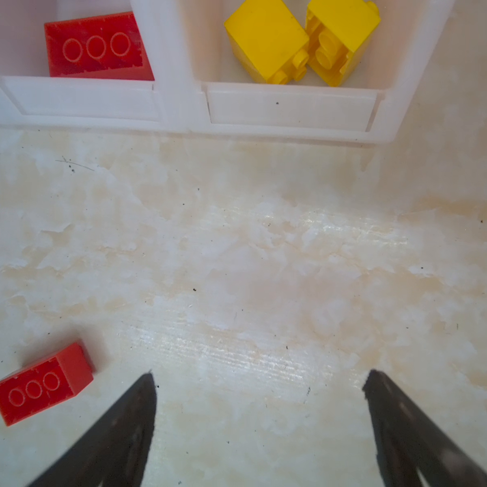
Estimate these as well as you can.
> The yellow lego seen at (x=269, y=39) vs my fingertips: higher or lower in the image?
Higher
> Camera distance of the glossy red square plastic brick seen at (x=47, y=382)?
20.0 centimetres
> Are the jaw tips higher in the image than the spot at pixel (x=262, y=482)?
Yes
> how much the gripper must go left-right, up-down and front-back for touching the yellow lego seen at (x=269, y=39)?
Right: 0.7 centimetres, up: 10.9 centimetres, forward: 11.9 centimetres
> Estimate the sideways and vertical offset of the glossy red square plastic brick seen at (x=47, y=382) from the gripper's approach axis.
Left: 15.4 centimetres, down: 9.5 centimetres
